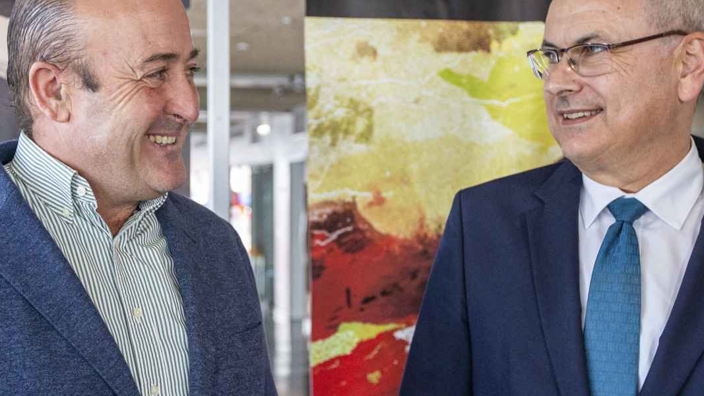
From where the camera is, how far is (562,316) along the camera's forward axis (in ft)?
5.93

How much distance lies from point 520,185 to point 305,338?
986 centimetres

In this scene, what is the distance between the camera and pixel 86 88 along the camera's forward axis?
1.63 metres

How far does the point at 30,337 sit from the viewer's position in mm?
1463

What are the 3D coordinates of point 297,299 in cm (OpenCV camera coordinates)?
(-70, 130, 1198)

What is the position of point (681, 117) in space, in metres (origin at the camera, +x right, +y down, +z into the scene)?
(0.69, -0.17, 1.96)

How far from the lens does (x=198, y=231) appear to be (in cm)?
187

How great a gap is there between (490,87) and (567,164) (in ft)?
4.90

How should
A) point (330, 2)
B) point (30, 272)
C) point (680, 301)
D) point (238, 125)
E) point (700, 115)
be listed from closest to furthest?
1. point (30, 272)
2. point (680, 301)
3. point (330, 2)
4. point (238, 125)
5. point (700, 115)

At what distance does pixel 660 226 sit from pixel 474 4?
1713 millimetres

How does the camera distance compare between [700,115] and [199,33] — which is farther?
[700,115]

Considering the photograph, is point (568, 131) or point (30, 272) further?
point (568, 131)

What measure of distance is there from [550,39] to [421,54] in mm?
1453

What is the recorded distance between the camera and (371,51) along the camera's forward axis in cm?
332

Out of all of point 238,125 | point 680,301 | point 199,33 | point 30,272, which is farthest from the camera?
point 238,125

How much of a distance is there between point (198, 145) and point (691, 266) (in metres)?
1.75

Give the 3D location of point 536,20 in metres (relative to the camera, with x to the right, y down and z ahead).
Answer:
(0.69, -0.66, 3.50)

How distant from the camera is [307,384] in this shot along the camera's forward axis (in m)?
8.79

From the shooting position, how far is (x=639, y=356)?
5.86 ft

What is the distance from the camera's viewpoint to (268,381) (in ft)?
6.46

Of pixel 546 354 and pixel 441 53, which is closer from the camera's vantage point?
pixel 546 354

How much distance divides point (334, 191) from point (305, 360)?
7.17m

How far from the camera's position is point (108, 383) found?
1484 mm
